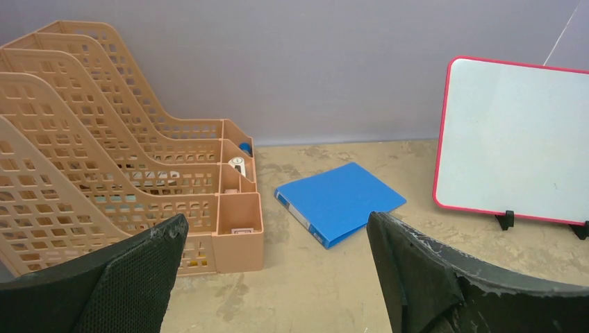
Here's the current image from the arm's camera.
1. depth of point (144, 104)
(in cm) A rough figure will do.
59 cm
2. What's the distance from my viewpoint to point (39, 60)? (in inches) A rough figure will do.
15 in
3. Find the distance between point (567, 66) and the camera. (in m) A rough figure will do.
0.80 m
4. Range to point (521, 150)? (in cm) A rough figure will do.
57 cm
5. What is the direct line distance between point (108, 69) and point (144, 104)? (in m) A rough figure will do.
0.13 m
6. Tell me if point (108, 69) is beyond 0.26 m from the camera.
yes
